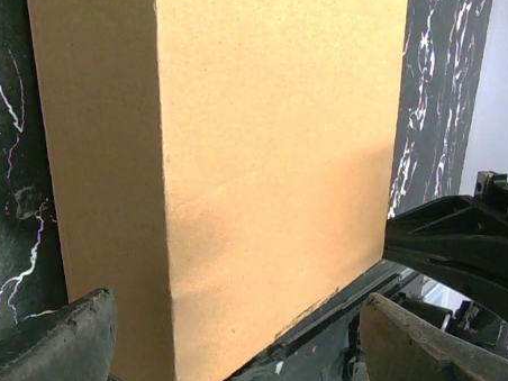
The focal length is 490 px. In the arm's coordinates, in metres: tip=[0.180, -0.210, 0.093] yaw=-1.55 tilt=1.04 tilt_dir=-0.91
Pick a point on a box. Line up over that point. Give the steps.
Box: at (218, 71)
Where the gripper would land: (189, 286)
Offset right in the picture ~ 0.013 m
Offset up in the picture ~ 0.067 m
Picture right, in the arm's axes = (cos(yaw), sin(yaw)) = (cos(-1.55), sin(-1.55)) = (0.021, -1.000)
Picture up, in the arm's axes = (-sin(yaw), cos(yaw)) = (1.000, 0.021)
Move = offset right * picture right + offset up * picture up = 0.013 * (0.021, -1.000) + 0.067 * (1.000, 0.021) = (0.067, -0.012) m
Target = tip + move = (0.180, -0.210) + (0.067, -0.012) = (0.247, -0.222) m
Length of the move = sqrt(0.067**2 + (-0.012)**2) = 0.068 m
Already lined up (within 0.02 m)? 0.068 >= 0.02, so no
